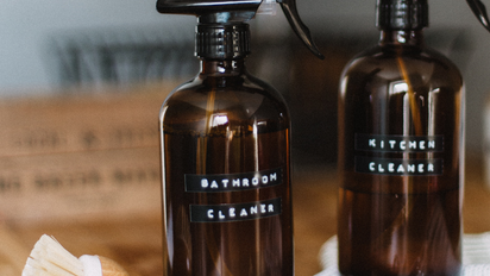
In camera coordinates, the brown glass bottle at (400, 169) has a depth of 72.4 cm.
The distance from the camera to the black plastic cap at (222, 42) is 67.6 cm.
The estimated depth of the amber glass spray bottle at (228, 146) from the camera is 67.5 cm.
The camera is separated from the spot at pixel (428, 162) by 72.6 cm.
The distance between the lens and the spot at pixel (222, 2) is 66.8 cm.
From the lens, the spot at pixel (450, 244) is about 74.4 cm away.
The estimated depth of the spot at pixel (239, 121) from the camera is 67.4 cm.
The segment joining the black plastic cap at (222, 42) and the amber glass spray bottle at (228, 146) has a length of 6.1 cm.
